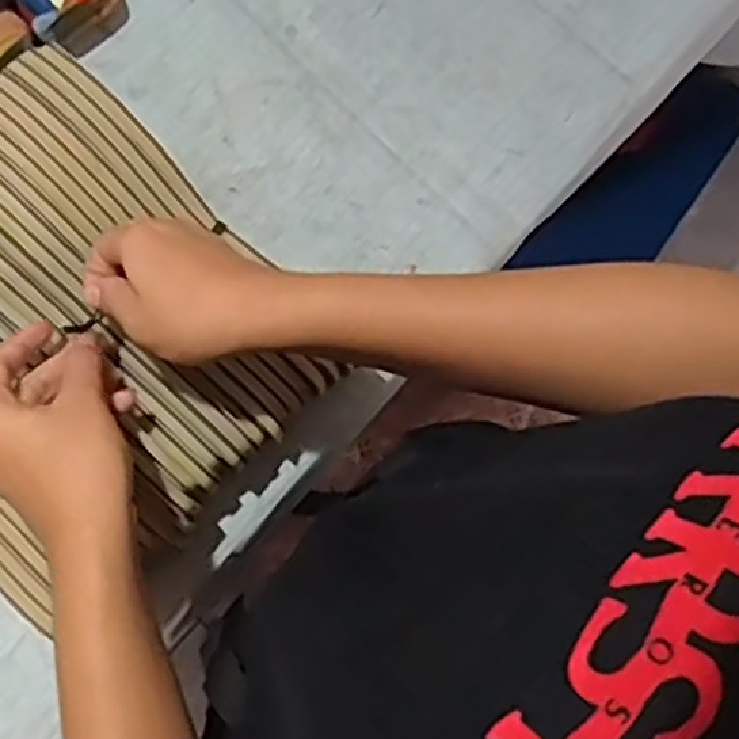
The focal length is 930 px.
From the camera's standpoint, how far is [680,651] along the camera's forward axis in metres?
0.201

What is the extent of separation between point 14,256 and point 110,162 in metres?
0.070

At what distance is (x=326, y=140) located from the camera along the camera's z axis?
0.583m

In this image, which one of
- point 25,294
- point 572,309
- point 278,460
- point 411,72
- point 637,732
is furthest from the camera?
point 411,72

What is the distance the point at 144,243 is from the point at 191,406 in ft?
0.318

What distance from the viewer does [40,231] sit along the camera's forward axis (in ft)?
1.533

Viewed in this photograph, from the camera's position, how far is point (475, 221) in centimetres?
58.2

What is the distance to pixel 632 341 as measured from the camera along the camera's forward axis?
1.229 ft

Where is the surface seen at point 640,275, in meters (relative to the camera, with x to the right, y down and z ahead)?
(0.108, -0.038, 0.385)

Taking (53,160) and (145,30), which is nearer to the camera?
(53,160)

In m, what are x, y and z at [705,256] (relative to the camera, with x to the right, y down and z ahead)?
(0.510, -0.174, 1.470)

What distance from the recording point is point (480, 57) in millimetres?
603

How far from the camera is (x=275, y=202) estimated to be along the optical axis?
573mm

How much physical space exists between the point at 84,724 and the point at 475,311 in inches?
8.73

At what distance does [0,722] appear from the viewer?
0.492m

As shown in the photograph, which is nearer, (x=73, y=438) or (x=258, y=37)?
(x=73, y=438)

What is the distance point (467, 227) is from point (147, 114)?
0.213 meters

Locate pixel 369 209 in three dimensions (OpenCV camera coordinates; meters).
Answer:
(0.000, -0.100, 0.580)

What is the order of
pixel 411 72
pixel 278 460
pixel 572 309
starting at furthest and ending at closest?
1. pixel 411 72
2. pixel 278 460
3. pixel 572 309

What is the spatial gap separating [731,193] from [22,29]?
1.213 metres

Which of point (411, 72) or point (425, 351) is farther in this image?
point (411, 72)

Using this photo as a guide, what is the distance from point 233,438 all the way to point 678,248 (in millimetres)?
1125

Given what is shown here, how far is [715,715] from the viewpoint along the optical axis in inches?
7.47
